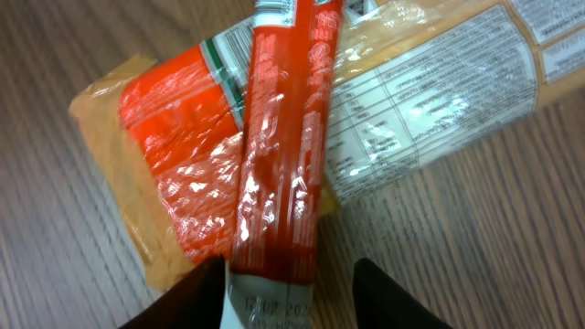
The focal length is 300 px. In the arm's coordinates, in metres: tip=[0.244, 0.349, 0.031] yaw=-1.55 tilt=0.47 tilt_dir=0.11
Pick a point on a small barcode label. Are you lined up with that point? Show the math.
Small barcode label: at (281, 18)
Spot straight below the gripper: (289, 271)
Error right in the image ≈ -0.003 m
Error up in the image ≈ 0.082 m
Image right, in the arm's axes = (cos(yaw), sin(yaw)) = (cos(-1.55), sin(-1.55)) = (0.021, -1.000)
Image up, in the arm's axes = (-sin(yaw), cos(yaw)) = (1.000, 0.021)
Move = error right × image right + error up × image up = -0.003 × (0.021, -1.000) + 0.082 × (1.000, 0.021) = (0.082, 0.005) m
Target = tip + move = (0.244, 0.349) + (0.082, 0.005) = (0.326, 0.354) m
Distance to move = √(0.082² + 0.005²) = 0.082 m
Lined up (within 0.02 m)? 0.082 ≥ 0.02, so no
